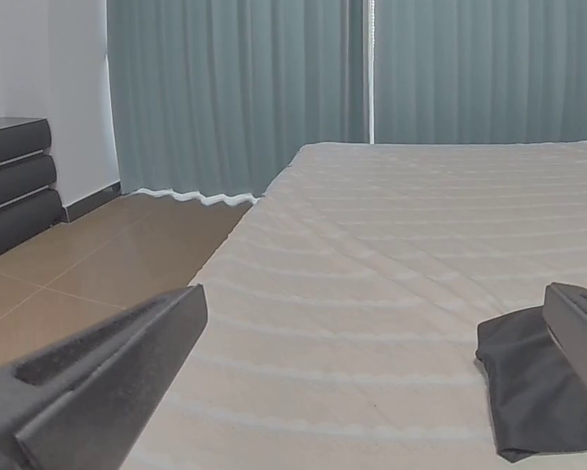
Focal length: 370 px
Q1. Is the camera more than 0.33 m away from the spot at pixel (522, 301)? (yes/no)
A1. yes

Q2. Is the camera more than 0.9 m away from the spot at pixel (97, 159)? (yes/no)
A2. yes

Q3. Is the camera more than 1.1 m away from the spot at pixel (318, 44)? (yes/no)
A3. yes

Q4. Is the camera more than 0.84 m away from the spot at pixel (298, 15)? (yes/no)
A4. yes

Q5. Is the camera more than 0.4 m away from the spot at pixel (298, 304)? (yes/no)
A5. yes

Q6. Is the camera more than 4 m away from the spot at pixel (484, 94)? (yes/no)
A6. no

